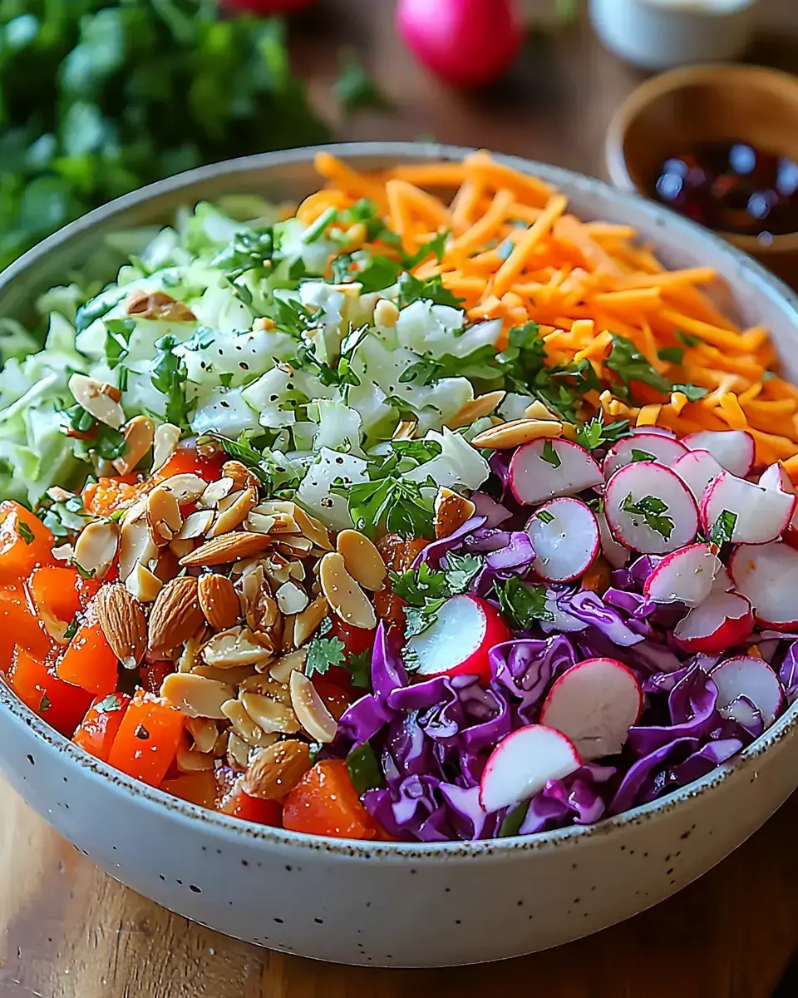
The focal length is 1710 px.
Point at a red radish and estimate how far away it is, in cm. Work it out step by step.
Pixel: (594, 705)
Opposite edges: (572, 740), (622, 664)
Size in the image = √((622 − 572)² + (740 − 664)²) = 91 px
True size ≈ 2.3 cm
Distance = focal length × true size / size in the image = 1710 × 2.3 / 91 = 43.2 cm
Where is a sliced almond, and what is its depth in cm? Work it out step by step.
Pixel: (228, 549)
Opposite edges: (180, 560), (271, 539)
Size in the image = √((271 − 180)² + (560 − 539)²) = 93 px
True size ≈ 2.5 cm
Distance = focal length × true size / size in the image = 1710 × 2.5 / 93 = 46.0 cm
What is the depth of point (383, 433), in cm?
49.9
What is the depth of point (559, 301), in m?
0.538
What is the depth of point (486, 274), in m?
0.556
